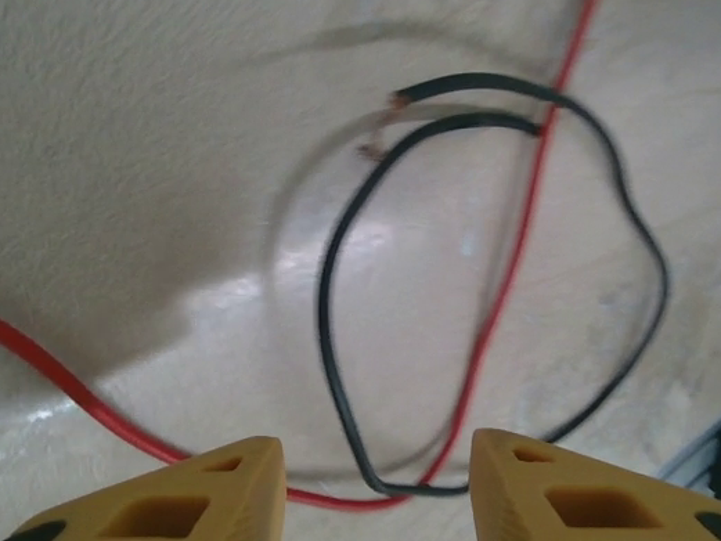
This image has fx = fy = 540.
If I'm looking through this camera, how far away is the spot at [183, 68]? about 9.4 cm
Please tell me whether the spot at [177, 444] or the spot at [184, 89] is farther from the camera. the spot at [177, 444]
Determine whether the spot at [93, 411] is positioned at a distance of less than 5 cm from the camera. no
how about the spot at [507, 442], is it farther than 21 cm from the camera no
Between the spot at [31, 137] and the spot at [352, 26], what's closest to the camera? the spot at [31, 137]
How much is the distance from the spot at [183, 68] to the spot at [93, 411]? about 6.8 cm
Calculate the distance from the spot at [184, 89] to the spot at [177, 444]. about 7.7 cm
Give an estimate of the distance between the spot at [31, 137] and the spot at [352, 26]. about 6.2 cm
